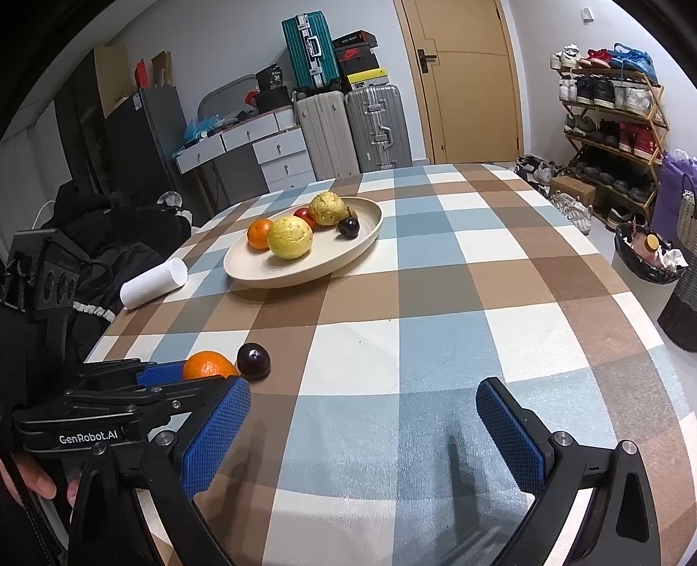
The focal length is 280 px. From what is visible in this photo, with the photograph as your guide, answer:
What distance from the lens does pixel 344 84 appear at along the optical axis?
5.044 ft

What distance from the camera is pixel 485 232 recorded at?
0.938ft

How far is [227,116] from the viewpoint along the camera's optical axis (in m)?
1.870

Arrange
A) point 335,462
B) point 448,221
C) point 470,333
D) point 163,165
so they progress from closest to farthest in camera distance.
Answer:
point 335,462
point 470,333
point 448,221
point 163,165

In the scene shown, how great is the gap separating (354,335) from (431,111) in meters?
2.395

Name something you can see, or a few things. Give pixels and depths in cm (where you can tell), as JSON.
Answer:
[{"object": "white paper roll", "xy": [154, 284], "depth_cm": 34.4}, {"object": "shoe rack", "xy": [610, 129]}, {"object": "plate", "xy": [306, 268]}]

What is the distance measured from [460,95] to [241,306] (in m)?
2.482

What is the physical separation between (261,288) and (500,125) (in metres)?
2.634

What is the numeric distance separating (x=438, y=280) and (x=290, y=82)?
204.1 cm

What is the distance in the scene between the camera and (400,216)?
0.366 meters

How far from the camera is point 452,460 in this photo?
11.5 cm

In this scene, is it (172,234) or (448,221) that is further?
(172,234)

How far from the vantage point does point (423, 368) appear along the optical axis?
168 millimetres

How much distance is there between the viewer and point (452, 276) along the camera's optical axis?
237 mm

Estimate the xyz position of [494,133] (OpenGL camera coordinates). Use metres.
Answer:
(1.295, 1.396, -1.977)

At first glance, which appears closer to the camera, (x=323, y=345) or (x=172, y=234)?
(x=323, y=345)

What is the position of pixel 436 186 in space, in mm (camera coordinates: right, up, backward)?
(151, 170, -441)

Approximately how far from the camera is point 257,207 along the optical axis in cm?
60.2
